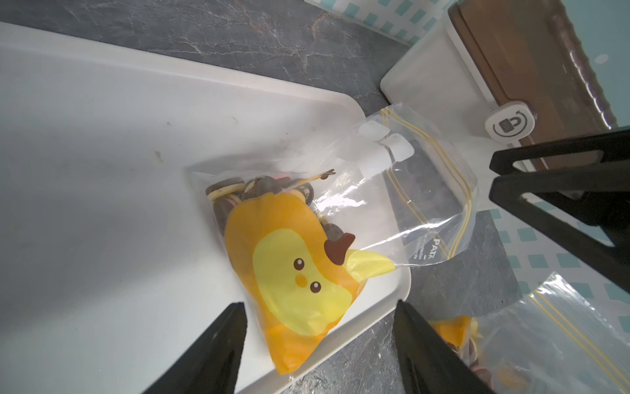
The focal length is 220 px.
1. In the photo, does the white tray seen at x=119, y=279 lie right or left of the ziploc bag seen at x=550, y=352?
left
2. For reaching the white tray seen at x=119, y=279, does the ziploc bag seen at x=550, y=352 go up or down in the picture?
up
